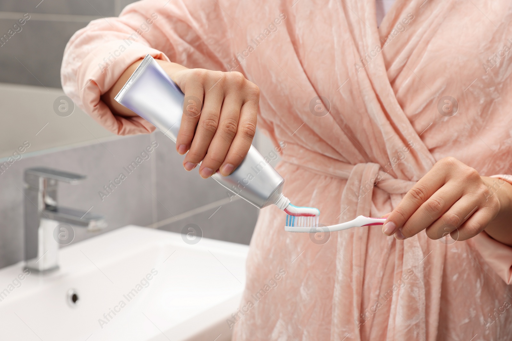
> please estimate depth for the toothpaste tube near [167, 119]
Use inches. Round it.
22 inches
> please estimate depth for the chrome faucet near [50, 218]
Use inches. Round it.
37 inches
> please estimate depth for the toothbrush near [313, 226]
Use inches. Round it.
25 inches
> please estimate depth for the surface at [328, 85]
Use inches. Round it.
28 inches
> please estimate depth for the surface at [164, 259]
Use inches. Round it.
42 inches
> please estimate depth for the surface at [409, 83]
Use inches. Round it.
27 inches
